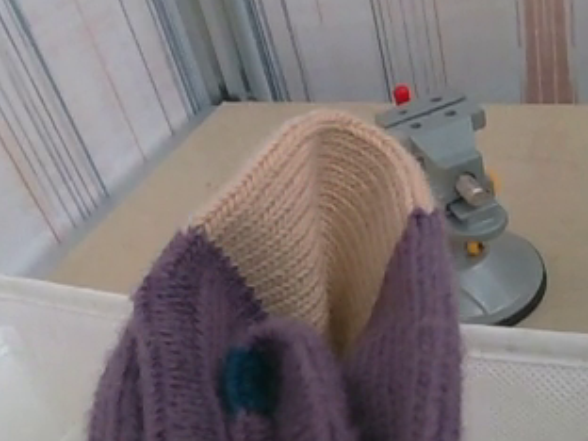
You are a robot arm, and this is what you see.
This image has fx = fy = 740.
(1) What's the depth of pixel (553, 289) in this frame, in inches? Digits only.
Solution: 12.8
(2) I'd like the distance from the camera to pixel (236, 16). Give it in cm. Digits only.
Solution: 58.6
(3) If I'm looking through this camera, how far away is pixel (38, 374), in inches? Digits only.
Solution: 9.6
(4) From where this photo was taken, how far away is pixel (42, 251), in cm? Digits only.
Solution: 48.3
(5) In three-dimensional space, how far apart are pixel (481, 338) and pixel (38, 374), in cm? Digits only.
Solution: 15.4
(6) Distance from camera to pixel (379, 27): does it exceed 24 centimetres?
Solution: Yes.
